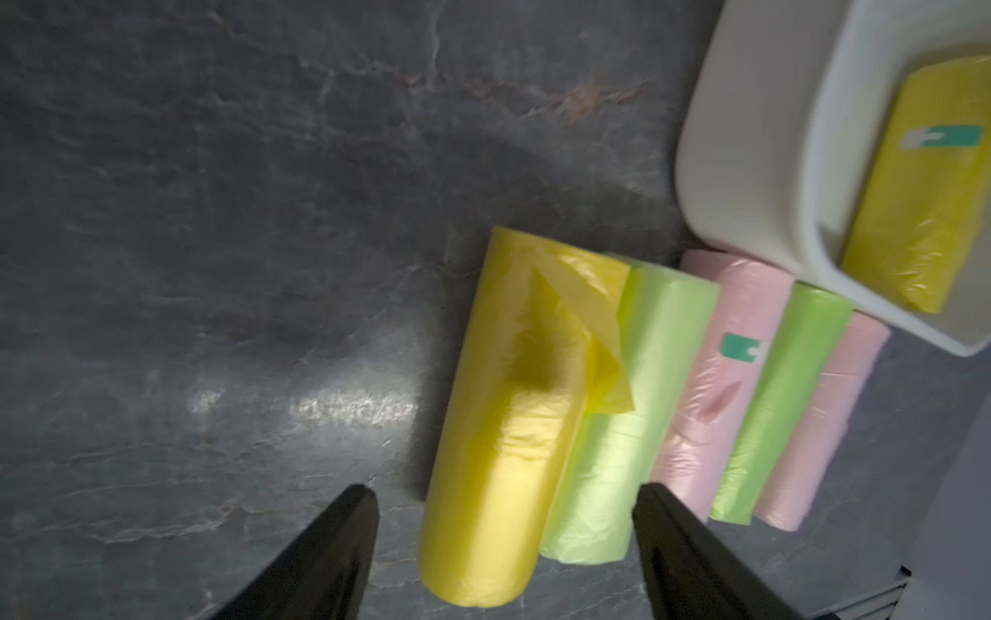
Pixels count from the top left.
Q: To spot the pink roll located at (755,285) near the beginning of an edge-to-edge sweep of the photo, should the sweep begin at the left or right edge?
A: Right.
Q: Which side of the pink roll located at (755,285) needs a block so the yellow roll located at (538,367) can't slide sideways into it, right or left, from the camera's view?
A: Left.
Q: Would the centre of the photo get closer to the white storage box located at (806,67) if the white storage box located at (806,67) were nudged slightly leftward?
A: Yes.
